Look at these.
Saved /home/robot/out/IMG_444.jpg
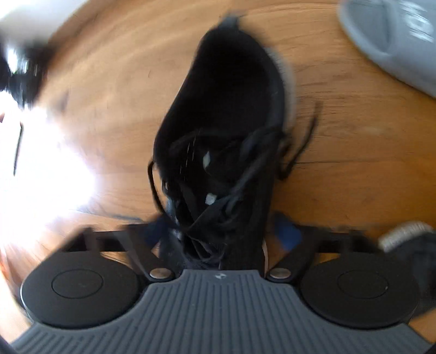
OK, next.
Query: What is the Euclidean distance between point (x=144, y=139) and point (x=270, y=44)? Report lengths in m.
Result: Roughly 0.151m
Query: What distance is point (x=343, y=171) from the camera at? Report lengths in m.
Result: Roughly 0.131m
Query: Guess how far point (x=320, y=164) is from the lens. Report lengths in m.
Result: Roughly 0.137m
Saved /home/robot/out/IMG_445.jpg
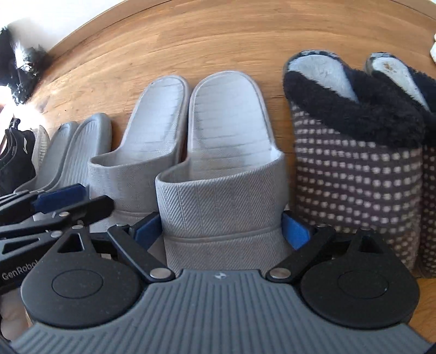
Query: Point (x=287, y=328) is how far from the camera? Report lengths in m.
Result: Roughly 0.039m
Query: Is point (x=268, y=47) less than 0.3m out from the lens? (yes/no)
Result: Yes
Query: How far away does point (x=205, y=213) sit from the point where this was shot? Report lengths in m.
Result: Roughly 0.103m
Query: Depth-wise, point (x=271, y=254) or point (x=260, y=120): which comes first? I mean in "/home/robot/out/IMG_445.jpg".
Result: Point (x=271, y=254)
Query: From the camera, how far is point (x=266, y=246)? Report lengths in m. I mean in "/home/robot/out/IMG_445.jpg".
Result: Roughly 0.112m
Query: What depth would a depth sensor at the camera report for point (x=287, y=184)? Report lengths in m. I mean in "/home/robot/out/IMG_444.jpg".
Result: Roughly 0.144m
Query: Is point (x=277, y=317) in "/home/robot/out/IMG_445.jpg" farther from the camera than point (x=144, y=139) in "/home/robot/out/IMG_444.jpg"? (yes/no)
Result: No
